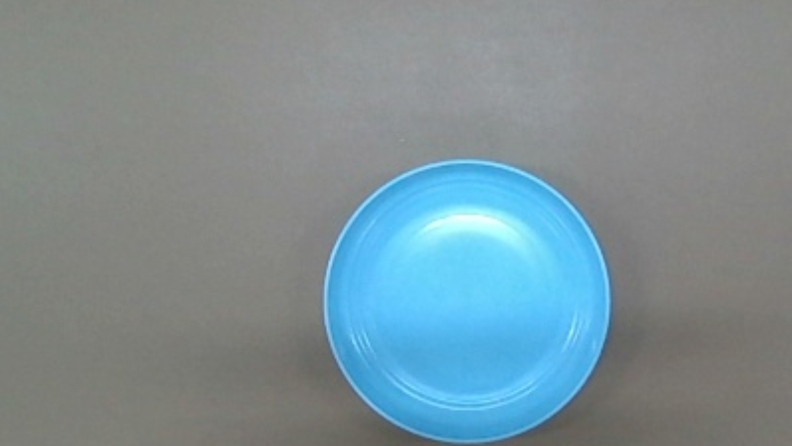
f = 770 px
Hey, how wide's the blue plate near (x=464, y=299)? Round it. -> My estimate is 20 centimetres.
